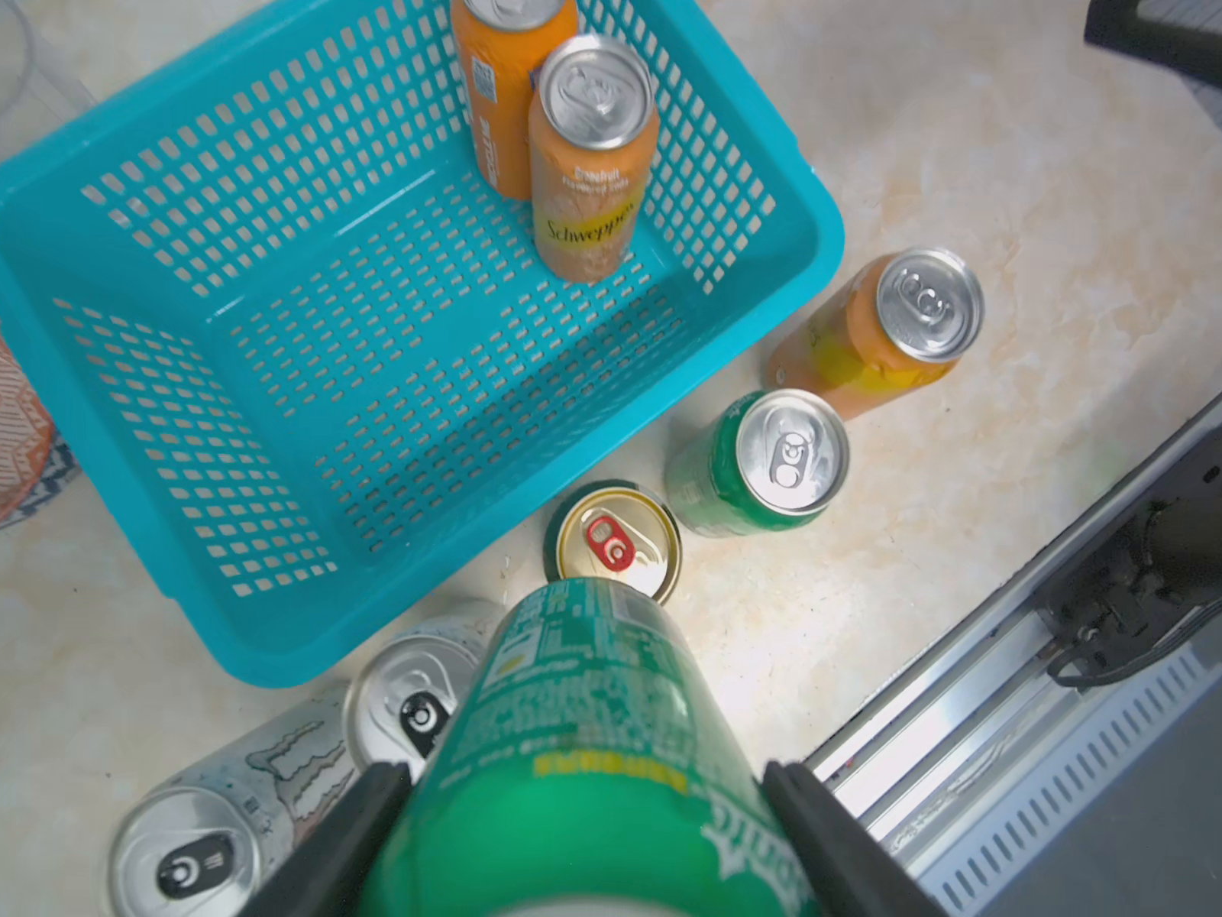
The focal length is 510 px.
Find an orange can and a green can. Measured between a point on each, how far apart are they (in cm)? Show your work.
Orange can: at (892, 332), depth ≈ 24.1 cm
Green can: at (754, 479), depth ≈ 23.3 cm
Gap across the image ≈ 9.4 cm
Depth gap = 24.1 - 23.3 = 0.8 cm
Distance = √(gap across the image² + depth gap²) = √(9.4² + 0.8²) = 9.4 cm
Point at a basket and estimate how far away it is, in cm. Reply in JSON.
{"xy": [327, 380], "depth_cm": 33.3}
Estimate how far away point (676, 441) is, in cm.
34.5
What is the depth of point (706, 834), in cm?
6.1
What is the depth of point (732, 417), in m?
0.240
